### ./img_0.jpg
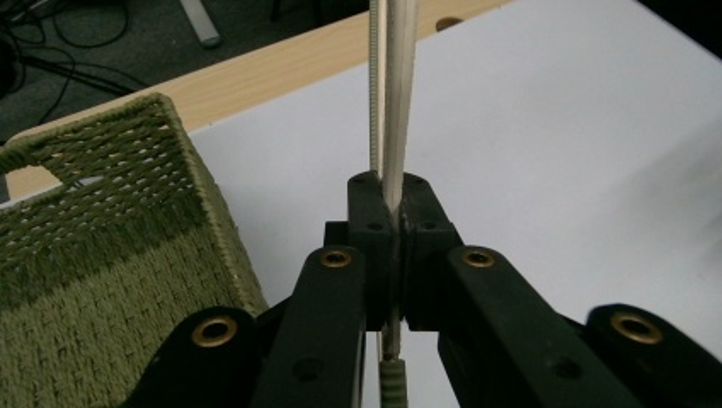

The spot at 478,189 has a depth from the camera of 369 mm.
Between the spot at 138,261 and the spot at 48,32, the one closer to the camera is the spot at 138,261.
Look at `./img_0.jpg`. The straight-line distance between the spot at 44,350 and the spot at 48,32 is 1576 mm.
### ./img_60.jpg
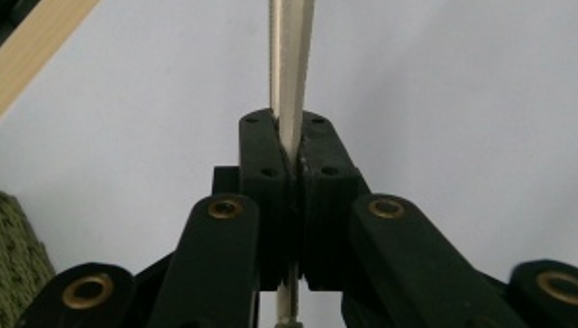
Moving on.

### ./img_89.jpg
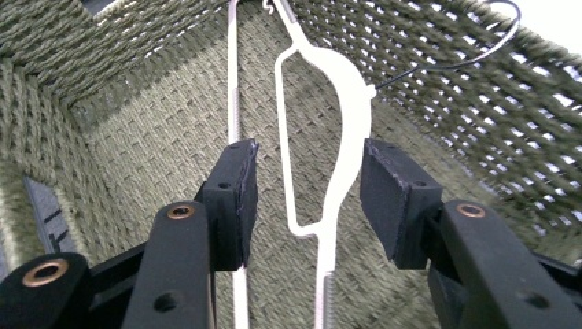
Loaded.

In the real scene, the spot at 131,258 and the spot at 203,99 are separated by 254 mm, point to point.
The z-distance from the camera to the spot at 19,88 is 248 mm.
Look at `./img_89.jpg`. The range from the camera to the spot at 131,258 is 69 mm.
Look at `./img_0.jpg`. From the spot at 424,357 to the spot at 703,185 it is 354 mm.
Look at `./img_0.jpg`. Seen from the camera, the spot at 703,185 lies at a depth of 386 mm.
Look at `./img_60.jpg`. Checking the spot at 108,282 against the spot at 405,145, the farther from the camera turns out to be the spot at 405,145.
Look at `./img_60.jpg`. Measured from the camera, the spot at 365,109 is 232 mm away.
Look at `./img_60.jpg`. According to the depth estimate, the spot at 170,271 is 61 mm from the camera.
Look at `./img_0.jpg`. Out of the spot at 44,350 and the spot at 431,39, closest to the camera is the spot at 44,350.
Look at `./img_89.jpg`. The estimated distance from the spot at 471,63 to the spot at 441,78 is 31 mm.
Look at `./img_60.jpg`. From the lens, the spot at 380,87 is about 233 mm away.
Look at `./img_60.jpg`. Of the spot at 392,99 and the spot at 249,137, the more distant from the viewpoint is the spot at 392,99.
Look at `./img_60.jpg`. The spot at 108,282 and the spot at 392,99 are 195 mm apart.
